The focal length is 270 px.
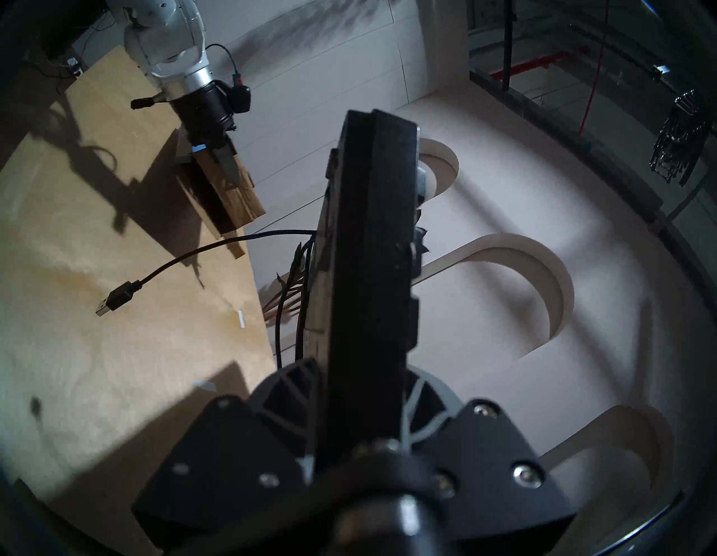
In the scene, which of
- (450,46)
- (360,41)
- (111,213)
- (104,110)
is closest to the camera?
(111,213)

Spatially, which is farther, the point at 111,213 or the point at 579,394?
the point at 579,394

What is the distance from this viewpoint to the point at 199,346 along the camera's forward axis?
0.423 meters

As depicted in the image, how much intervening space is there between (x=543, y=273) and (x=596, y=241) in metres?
0.411

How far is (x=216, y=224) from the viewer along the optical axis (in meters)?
0.495

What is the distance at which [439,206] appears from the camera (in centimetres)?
204.4

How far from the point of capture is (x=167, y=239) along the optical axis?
471 mm

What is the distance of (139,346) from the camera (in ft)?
1.019

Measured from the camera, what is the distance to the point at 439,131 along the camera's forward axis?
2.410m

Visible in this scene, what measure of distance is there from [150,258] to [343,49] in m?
2.447

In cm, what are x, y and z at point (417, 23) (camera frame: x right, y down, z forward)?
(54.1, -218.3, 198.2)

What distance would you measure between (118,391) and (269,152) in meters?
2.670

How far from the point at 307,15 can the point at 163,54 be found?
2.191 metres

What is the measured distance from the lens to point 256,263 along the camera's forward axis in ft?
8.329

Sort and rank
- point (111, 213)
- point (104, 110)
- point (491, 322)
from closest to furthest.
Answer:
point (111, 213)
point (104, 110)
point (491, 322)

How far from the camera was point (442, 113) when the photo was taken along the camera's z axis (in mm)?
2512

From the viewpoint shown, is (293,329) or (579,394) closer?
(579,394)

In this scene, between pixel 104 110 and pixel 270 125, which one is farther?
pixel 270 125

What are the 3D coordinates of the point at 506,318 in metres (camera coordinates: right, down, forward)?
(1.014, 0.269, 1.748)

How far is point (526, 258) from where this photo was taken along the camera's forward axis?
188.2 centimetres

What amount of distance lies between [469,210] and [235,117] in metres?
2.049

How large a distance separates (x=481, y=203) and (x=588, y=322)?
106.0 centimetres

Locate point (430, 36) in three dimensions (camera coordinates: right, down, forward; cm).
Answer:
(68.4, -216.3, 210.0)
